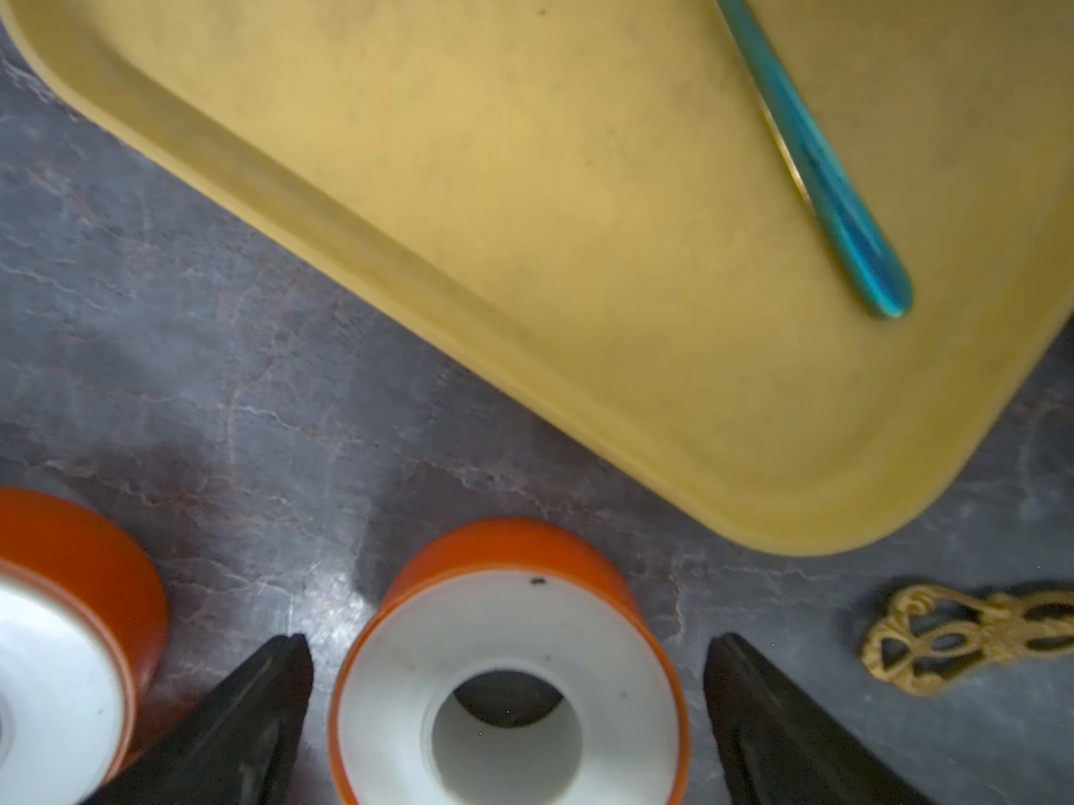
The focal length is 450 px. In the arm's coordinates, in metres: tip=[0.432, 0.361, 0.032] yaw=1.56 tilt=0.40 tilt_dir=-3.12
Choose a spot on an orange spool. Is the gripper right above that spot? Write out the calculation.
Orange spool: at (502, 606)
Going straight down, the gripper lands at: (509, 658)
Error right in the picture ≈ -0.001 m
Error up in the picture ≈ 0.013 m
Picture right, in the arm's axes = (cos(yaw), sin(yaw)) = (cos(1.56), sin(1.56)) = (0.011, 1.000)
Picture up, in the arm's axes = (-sin(yaw), cos(yaw)) = (-1.000, 0.011)
Move = error right × picture right + error up × picture up = -0.001 × (0.011, 1.000) + 0.013 × (-1.000, 0.011) = (-0.013, -0.001) m
New position = tip + move = (0.432, 0.361) + (-0.013, -0.001) = (0.419, 0.360) m
Length of the move = √((-0.013)² + (-0.001)²) = 0.013 m
Lined up (within 0.02 m)? 0.013 < 0.02, so yes
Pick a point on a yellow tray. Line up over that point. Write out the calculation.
Yellow tray: at (573, 279)
Going straight down, the gripper lands at: (509, 658)
Error right in the picture ≈ 0.014 m
Error up in the picture ≈ 0.076 m
Picture right, in the arm's axes = (cos(yaw), sin(yaw)) = (cos(1.56), sin(1.56)) = (0.011, 1.000)
Picture up, in the arm's axes = (-sin(yaw), cos(yaw)) = (-1.000, 0.011)
Move = error right × picture right + error up × picture up = 0.014 × (0.011, 1.000) + 0.076 × (-1.000, 0.011) = (-0.076, 0.015) m
New position = tip + move = (0.432, 0.361) + (-0.076, 0.015) = (0.356, 0.376) m
Length of the move = √((-0.076)² + 0.015²) = 0.077 m
Lined up already (within 0.02 m)? 0.077 ≥ 0.02, so no
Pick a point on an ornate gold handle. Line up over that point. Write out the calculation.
Ornate gold handle: at (992, 626)
Going straight down, the gripper lands at: (509, 658)
Error right in the picture ≈ 0.114 m
Error up in the picture ≈ 0.000 m
Picture right, in the arm's axes = (cos(yaw), sin(yaw)) = (cos(1.56), sin(1.56)) = (0.011, 1.000)
Picture up, in the arm's axes = (-sin(yaw), cos(yaw)) = (-1.000, 0.011)
Move = error right × picture right + error up × picture up = 0.114 × (0.011, 1.000) + 0.000 × (-1.000, 0.011) = (0.001, 0.114) m
New position = tip + move = (0.432, 0.361) + (0.001, 0.114) = (0.433, 0.475) m
Length of the move = √(0.001² + 0.114²) = 0.114 m
Lined up already (within 0.02 m)? 0.114 ≥ 0.02, so no
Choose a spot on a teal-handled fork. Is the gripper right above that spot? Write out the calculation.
Teal-handled fork: at (831, 174)
Going straight down, the gripper lands at: (509, 658)
Error right in the picture ≈ 0.068 m
Error up in the picture ≈ 0.096 m
Picture right, in the arm's axes = (cos(yaw), sin(yaw)) = (cos(1.56), sin(1.56)) = (0.011, 1.000)
Picture up, in the arm's axes = (-sin(yaw), cos(yaw)) = (-1.000, 0.011)
Move = error right × picture right + error up × picture up = 0.068 × (0.011, 1.000) + 0.096 × (-1.000, 0.011) = (-0.095, 0.069) m
New position = tip + move = (0.432, 0.361) + (-0.095, 0.069) = (0.337, 0.430) m
Length of the move = √((-0.095)² + 0.069²) = 0.117 m
Lined up (within 0.02 m)? 0.117 ≥ 0.02, so no
